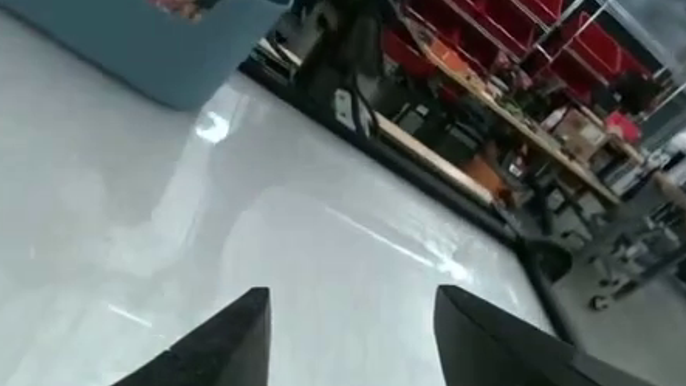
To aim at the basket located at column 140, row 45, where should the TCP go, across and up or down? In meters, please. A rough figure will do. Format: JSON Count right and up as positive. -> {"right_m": -0.13, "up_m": 0.05}
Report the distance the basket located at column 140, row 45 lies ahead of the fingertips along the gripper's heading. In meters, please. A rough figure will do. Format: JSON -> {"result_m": 0.28}
